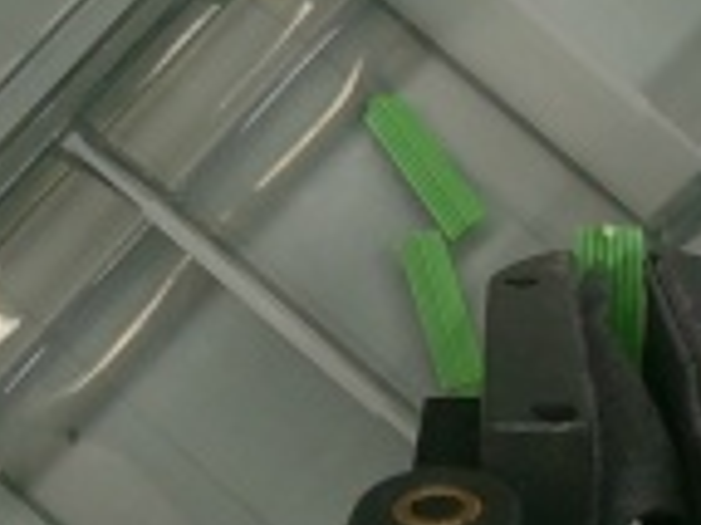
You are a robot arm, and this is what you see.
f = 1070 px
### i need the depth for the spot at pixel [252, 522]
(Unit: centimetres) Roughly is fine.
17 centimetres

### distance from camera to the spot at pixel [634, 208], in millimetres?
162 millimetres

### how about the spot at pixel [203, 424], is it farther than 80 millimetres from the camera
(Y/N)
Y

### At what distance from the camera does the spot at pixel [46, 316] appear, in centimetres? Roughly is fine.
17 centimetres

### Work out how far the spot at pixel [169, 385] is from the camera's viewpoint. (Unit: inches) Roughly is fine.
7 inches

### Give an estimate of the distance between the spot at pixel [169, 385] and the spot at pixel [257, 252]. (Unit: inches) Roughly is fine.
1 inch

